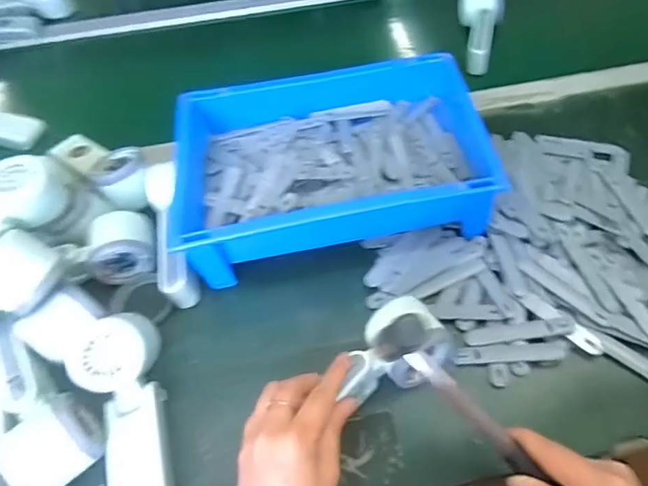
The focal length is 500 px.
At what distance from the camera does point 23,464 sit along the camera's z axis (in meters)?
0.419

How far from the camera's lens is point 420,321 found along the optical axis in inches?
12.70

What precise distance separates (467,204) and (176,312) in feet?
0.985

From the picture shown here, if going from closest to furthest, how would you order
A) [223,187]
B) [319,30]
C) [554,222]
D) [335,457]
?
[335,457]
[554,222]
[223,187]
[319,30]

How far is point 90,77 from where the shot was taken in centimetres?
104.5

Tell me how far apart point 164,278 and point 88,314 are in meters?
0.067

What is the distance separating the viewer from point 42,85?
1.011 meters

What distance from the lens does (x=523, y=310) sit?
440 mm

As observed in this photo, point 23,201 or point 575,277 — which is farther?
point 23,201

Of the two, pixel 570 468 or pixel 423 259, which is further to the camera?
pixel 423 259

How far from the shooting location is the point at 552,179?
50.7 centimetres

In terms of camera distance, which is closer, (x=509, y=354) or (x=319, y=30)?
(x=509, y=354)

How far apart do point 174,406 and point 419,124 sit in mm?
376

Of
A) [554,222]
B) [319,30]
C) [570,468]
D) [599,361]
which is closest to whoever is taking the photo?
[570,468]

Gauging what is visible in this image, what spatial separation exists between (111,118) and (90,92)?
2.53 inches

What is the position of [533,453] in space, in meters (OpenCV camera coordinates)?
(0.137, 0.136, 0.319)

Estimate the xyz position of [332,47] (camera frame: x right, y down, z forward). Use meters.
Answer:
(0.022, -0.445, 1.107)

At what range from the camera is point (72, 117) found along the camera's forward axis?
1063 mm

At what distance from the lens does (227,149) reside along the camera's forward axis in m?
0.569

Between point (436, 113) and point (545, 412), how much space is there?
1.118 ft

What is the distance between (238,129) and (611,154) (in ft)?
1.407

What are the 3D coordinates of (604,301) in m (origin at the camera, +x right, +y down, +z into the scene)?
(0.252, 0.052, 0.424)

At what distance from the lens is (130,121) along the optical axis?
1.123 m
